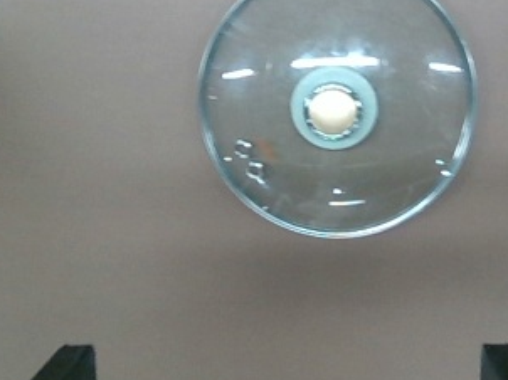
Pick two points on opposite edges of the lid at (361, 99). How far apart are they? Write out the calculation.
True size ≈ 24.0 cm
Opposite edges: (199, 99), (475, 99)
Size in the image = 475 − 199 = 276 px
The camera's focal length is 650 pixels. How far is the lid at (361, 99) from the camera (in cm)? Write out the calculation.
Distance from the camera = focal length × true size / size in the image = 650 × 24.0 / 276 = 56.5 cm
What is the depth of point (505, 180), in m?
0.574
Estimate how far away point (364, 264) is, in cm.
58.8
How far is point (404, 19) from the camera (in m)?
0.559
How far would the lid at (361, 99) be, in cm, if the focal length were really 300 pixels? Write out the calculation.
Distance from the camera = focal length × true size / size in the image = 300 × 24.0 / 276 = 26.1 cm
